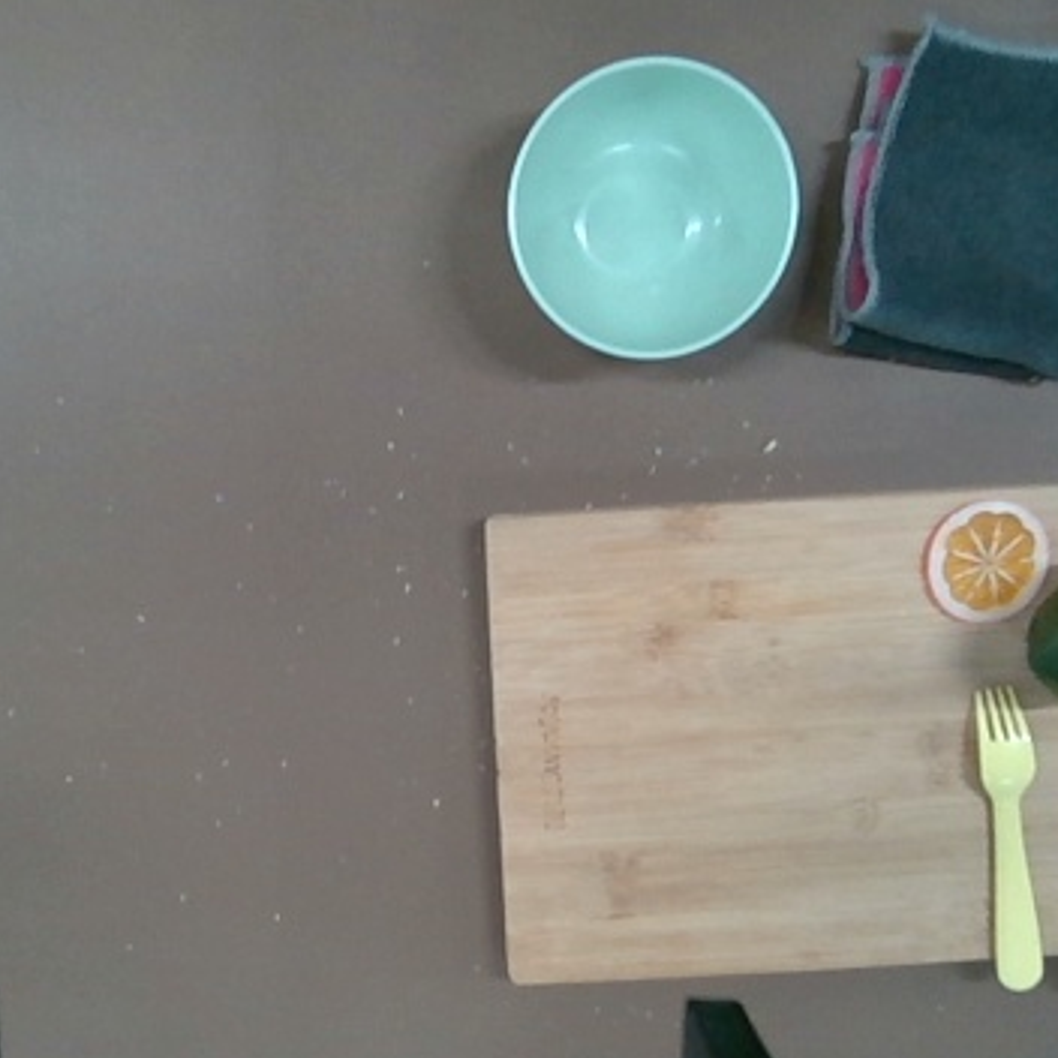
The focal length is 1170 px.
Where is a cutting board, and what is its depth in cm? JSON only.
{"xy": [828, 734], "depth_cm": 56.0}
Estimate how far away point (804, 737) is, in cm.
56.1
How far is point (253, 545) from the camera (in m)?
0.563
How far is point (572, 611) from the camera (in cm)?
55.2
